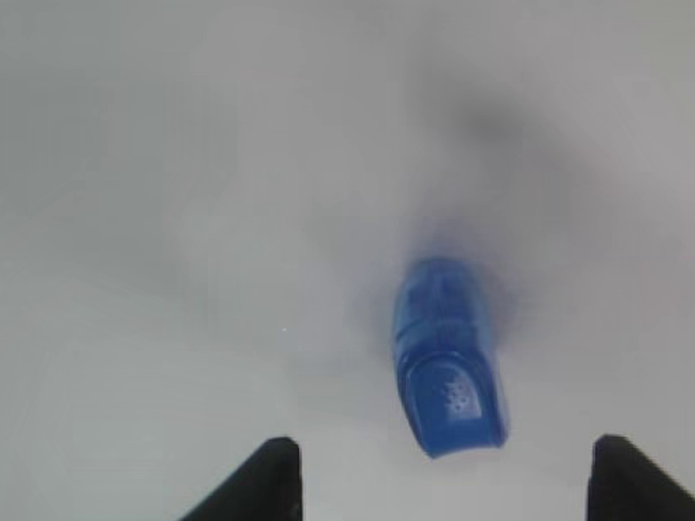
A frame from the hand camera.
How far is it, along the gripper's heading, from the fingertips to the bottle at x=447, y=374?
0.5 in forward.

